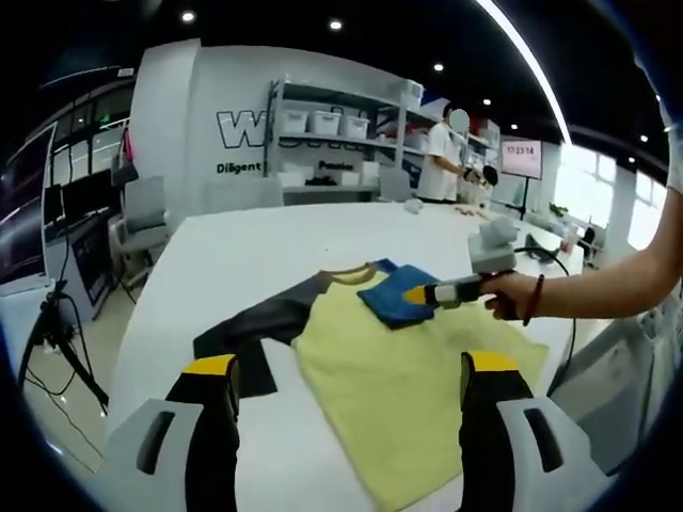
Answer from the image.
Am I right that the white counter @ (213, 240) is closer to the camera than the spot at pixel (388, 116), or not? Yes
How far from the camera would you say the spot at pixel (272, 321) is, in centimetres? ~31.3 centimetres
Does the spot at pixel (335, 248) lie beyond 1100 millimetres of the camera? No
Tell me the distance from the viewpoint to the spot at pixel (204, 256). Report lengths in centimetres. ~51.8 centimetres
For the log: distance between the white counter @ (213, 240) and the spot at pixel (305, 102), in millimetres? ~2522 millimetres
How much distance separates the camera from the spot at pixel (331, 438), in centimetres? ~17.2 centimetres
